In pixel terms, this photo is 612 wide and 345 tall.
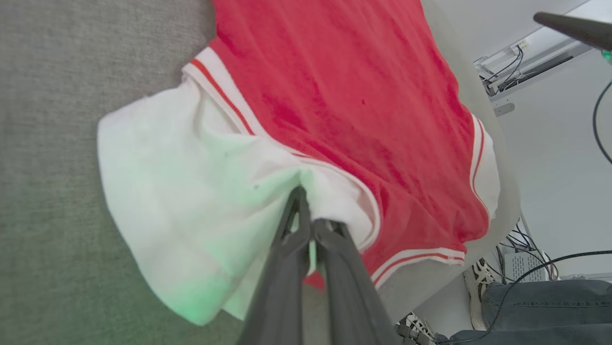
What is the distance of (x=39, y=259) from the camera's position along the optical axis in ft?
0.32

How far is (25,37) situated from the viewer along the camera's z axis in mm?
99

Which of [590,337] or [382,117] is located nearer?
[382,117]

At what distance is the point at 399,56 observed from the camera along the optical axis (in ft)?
0.84

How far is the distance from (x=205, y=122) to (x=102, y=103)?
0.133 feet

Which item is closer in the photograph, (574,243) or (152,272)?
(152,272)

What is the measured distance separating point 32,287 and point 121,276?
27 mm

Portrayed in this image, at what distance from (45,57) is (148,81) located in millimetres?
36

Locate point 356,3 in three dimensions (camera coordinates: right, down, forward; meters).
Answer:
(0.042, -0.141, 0.222)

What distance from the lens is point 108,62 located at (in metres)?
0.12

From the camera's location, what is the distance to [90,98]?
11.0cm

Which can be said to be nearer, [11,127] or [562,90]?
[11,127]

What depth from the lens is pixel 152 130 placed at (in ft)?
0.37

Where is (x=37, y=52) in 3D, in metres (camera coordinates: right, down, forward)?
(-0.102, -0.045, 0.101)

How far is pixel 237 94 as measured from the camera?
5.39 inches

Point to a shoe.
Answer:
(479, 274)

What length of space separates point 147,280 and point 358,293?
3.65 inches

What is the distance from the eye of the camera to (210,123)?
0.12 m
